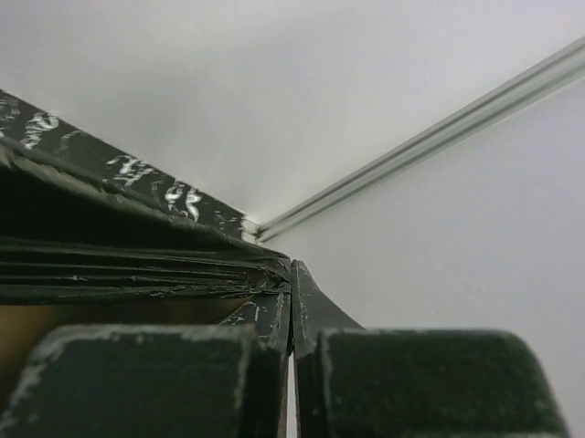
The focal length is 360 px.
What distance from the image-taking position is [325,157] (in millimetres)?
609

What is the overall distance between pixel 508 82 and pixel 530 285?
0.276 metres

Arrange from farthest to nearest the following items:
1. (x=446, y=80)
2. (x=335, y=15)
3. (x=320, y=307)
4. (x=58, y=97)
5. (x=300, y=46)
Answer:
(x=58, y=97), (x=446, y=80), (x=300, y=46), (x=335, y=15), (x=320, y=307)

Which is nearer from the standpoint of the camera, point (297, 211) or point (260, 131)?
point (260, 131)

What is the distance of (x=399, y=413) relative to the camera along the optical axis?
3.0 centimetres

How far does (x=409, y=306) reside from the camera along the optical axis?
47.8cm

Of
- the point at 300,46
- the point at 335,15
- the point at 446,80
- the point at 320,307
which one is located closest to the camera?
the point at 320,307

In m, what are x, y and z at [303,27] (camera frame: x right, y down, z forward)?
(0.008, -0.234, 0.425)

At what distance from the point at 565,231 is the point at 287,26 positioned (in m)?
0.389

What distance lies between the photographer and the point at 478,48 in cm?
44.1

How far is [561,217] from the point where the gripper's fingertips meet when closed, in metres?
0.378

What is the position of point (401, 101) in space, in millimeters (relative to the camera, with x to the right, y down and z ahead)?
(151, -173, 508)

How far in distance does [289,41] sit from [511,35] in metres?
0.267

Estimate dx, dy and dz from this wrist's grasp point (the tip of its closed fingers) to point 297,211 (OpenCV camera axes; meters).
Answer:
(0.005, -0.043, 0.571)

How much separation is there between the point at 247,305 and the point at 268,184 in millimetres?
592

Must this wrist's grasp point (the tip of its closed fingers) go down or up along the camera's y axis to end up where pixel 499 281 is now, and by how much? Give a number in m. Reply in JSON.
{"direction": "down", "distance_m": 0.048}

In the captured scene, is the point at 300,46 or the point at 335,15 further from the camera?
the point at 300,46

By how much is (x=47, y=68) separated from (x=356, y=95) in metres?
0.428

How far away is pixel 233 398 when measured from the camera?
0.107 ft

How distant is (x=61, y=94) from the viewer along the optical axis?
20.44 inches

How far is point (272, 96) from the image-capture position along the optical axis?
20.12 inches

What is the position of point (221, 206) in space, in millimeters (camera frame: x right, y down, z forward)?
(-149, -32, 718)

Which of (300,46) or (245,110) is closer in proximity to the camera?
(300,46)

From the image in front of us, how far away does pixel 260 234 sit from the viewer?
0.782 metres

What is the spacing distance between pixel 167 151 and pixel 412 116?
403mm

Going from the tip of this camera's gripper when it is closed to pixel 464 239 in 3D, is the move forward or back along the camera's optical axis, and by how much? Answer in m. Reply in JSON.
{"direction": "forward", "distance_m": 0.309}

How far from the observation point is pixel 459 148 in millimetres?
518
